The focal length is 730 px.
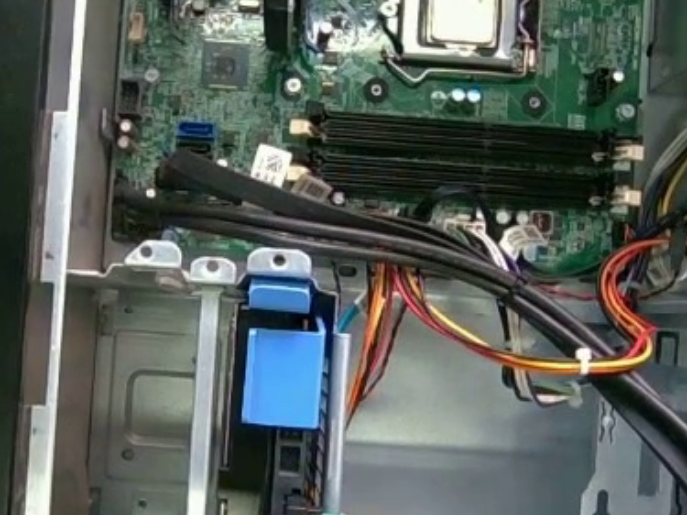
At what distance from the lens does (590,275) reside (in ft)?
1.159

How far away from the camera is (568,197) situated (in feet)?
1.149

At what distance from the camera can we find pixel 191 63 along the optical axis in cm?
33.9

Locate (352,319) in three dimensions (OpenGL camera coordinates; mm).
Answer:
(3, -26, -301)

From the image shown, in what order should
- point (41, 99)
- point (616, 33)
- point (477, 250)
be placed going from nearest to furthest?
point (41, 99) < point (477, 250) < point (616, 33)

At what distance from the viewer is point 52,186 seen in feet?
0.592

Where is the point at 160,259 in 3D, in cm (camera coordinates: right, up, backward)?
(-4.9, 0.0, -19.1)

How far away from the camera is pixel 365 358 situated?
0.282m

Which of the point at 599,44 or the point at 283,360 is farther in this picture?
the point at 599,44

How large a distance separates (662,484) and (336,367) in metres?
0.174

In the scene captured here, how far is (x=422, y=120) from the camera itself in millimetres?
344

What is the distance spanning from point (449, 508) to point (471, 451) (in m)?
0.030

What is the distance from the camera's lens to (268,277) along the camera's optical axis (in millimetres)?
197

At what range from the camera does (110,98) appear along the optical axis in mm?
324

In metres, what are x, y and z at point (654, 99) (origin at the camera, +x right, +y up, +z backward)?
(0.150, 0.076, -0.375)

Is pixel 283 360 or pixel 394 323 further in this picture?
pixel 394 323

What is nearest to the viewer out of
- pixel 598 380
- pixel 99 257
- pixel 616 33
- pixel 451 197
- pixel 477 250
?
pixel 598 380

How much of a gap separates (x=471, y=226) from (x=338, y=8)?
0.121m

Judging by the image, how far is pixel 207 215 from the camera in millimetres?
272

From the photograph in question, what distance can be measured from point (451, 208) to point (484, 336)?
0.066 meters

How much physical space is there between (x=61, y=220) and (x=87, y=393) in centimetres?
16.1

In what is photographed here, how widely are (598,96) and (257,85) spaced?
157mm

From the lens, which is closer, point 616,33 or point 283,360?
point 283,360
